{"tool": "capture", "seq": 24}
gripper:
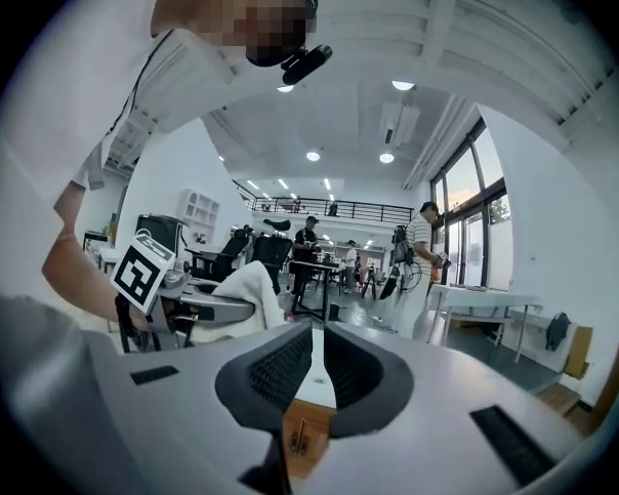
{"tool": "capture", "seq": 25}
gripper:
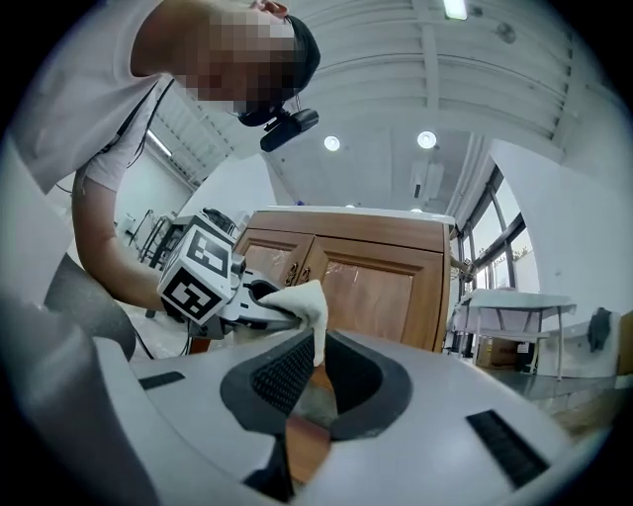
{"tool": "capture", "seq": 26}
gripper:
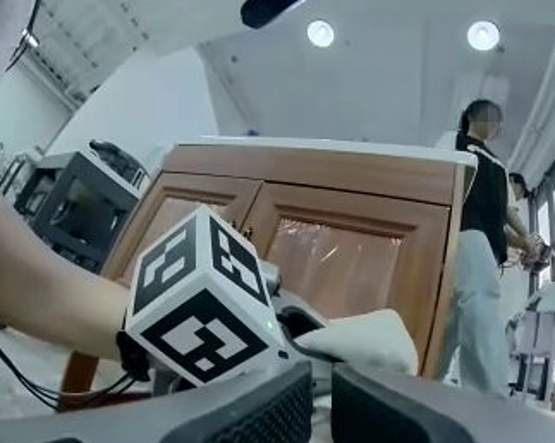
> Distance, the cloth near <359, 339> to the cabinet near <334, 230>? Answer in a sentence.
The cloth near <359, 339> and the cabinet near <334, 230> sit about 0.17 m from each other.
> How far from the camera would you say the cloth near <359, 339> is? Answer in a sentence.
The cloth near <359, 339> appears at a camera distance of 0.20 m.
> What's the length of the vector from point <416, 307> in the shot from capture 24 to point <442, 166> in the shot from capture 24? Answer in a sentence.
Taking depth into account, point <416, 307> in the shot from capture 24 and point <442, 166> in the shot from capture 24 are 5.84 m apart.
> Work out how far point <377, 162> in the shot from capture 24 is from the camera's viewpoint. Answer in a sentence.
The camera sees point <377, 162> in the shot from capture 24 at a depth of 6.02 m.
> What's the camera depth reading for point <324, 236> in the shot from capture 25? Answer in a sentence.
The depth of point <324, 236> in the shot from capture 25 is 0.36 m.
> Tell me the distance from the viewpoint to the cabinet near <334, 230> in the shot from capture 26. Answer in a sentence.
From where the picture was taken, the cabinet near <334, 230> in the shot from capture 26 is about 0.34 m away.
